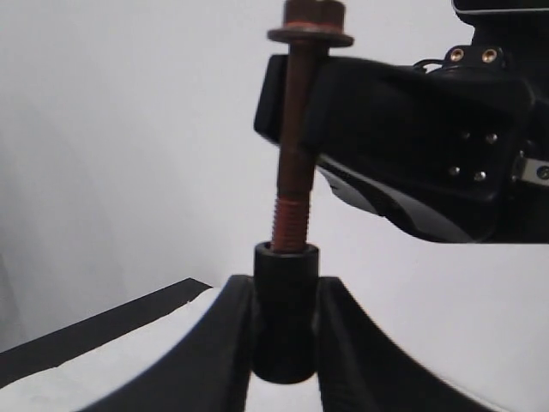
In the real scene, the bolt located at [295, 145] and the surface at [81, 239] are separated by 103.4cm, point to point.
The camera sees the surface at [33, 215] at a depth of 107.3cm.
Measured from the camera, the bolt located at [295, 145] is 10.2cm away.
The black sleeve located at [286, 313] has a depth from the camera of 10.2cm.
The vector from the black sleeve located at [286, 313] to the surface at [138, 320] has a length of 66.5cm.
